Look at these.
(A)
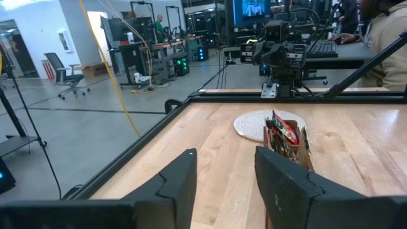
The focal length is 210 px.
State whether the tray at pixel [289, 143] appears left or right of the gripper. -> Right.
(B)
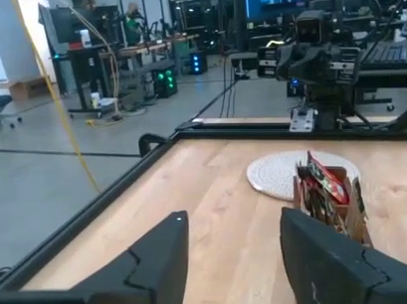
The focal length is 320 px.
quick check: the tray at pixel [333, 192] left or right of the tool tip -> Right.
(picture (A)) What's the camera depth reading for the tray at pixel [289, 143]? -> About 0.382 m.
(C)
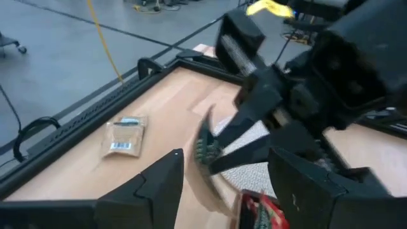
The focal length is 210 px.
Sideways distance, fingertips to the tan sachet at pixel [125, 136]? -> 0.152 m left.
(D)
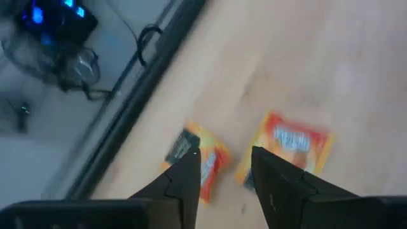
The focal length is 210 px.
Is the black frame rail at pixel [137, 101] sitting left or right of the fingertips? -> Left.
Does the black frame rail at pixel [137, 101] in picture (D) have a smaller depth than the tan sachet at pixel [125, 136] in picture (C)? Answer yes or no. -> Yes.
